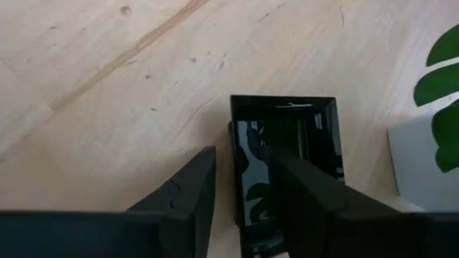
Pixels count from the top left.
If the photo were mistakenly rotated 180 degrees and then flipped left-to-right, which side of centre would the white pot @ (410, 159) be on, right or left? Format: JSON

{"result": "right"}

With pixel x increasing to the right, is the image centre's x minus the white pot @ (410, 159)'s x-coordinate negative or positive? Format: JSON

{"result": "negative"}

